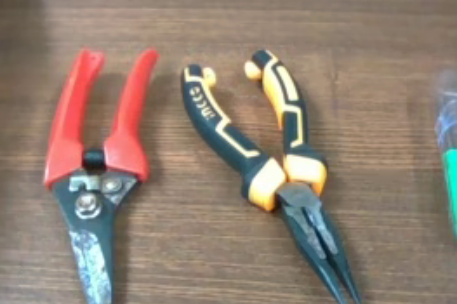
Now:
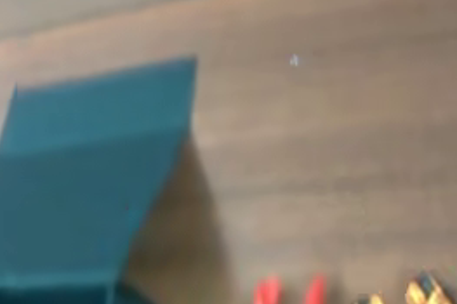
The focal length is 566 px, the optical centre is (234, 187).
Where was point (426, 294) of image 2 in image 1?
[261, 66]
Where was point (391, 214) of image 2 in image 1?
[233, 25]
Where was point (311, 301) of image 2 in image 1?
[137, 65]
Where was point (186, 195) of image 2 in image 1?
[15, 1]
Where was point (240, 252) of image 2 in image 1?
[66, 45]
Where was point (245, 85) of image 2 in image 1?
out of view
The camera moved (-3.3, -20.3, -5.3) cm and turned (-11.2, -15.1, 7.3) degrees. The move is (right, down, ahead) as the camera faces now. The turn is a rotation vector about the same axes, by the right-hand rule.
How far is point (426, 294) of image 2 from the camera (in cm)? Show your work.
In image 1: (261, 66)
Lens distortion: small
Without the rotation = (261, 66) rotated by (11.2, 15.1, -7.3) degrees = (398, -79)
Shift in y = -79 - 294 = -373 px
Pixels from centre = -79 - 187 = -266 px
Depth = (focal length * move down - pixels from centre * move ahead) / shift = (566 * (-20.3) - (-266) * (-5.3)) / (-373) = (-11489.8 - 1409.8) / (-373) = -12899.6 / (-373) = 34.6 cm
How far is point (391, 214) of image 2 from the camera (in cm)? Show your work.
In image 1: (233, 25)
Lens distortion: small
Without the rotation = (233, 25) rotated by (11.2, 15.1, -7.3) degrees = (361, -120)
Shift in y = -120 - 214 = -334 px
Pixels from centre = -120 - 187 = -307 px
Depth = (focal length * move down - pixels from centre * move ahead) / shift = (566 * (-20.3) - (-307) * (-5.3)) / (-334) = (-11489.8 - 1627.1) / (-334) = -13116.9 / (-334) = 39.3 cm
